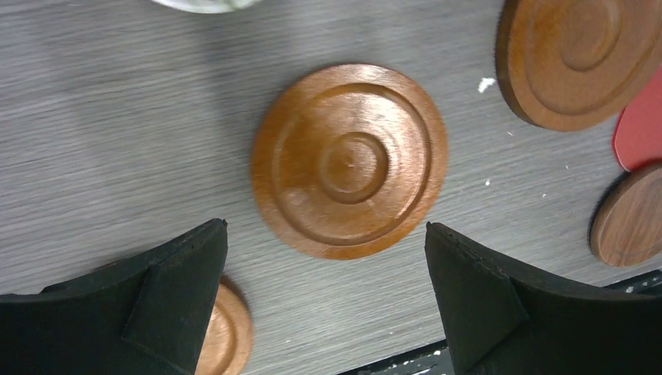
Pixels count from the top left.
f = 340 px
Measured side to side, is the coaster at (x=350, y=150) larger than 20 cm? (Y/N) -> N
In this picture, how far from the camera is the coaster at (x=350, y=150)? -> approximately 17.9 cm
